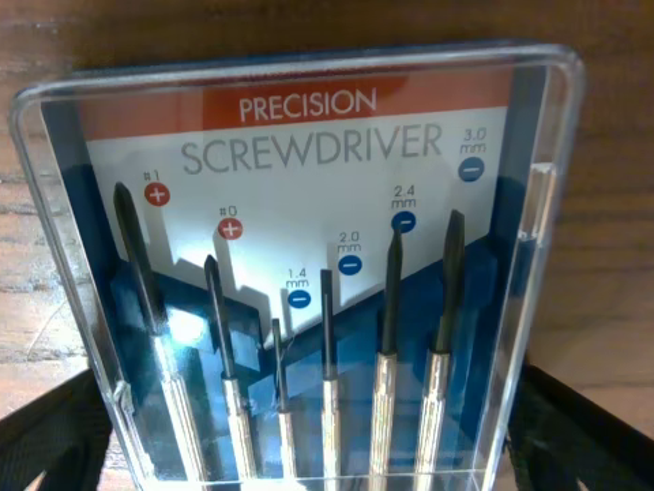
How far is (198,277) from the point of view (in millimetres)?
73

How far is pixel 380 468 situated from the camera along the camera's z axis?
9.6cm

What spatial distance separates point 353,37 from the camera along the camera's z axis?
0.216 feet

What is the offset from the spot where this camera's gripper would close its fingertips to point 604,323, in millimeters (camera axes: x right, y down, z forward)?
(65, -18, 1)

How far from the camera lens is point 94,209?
6.6 cm

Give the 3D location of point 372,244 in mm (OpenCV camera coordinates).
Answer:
(7, 0, 74)

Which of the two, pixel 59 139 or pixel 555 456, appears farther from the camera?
pixel 555 456

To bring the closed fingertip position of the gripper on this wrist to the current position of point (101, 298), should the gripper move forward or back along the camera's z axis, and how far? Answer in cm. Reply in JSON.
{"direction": "back", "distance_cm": 2.3}

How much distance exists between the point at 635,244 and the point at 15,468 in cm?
11.0

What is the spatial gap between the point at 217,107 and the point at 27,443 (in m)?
0.059

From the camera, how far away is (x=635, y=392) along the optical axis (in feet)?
0.345

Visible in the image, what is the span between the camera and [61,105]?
59 mm

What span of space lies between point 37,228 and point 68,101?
0.093ft

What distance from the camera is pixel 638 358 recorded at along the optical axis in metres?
0.100

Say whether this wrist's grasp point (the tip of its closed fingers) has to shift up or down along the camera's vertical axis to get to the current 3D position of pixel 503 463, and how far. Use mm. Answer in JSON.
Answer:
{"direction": "down", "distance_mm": 20}

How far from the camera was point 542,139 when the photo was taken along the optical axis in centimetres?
7.0

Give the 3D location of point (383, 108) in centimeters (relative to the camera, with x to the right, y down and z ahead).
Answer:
(0.8, -2.0, 6.4)

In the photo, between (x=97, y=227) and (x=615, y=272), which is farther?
(x=615, y=272)

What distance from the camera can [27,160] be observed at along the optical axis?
0.204ft

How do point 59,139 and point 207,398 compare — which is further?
point 207,398

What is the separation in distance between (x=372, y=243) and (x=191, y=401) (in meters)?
0.046

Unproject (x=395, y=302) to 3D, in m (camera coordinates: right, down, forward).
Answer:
(0.012, 0.010, 0.078)

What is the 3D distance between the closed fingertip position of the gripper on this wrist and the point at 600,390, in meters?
0.070

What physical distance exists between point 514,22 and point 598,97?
1.9 cm
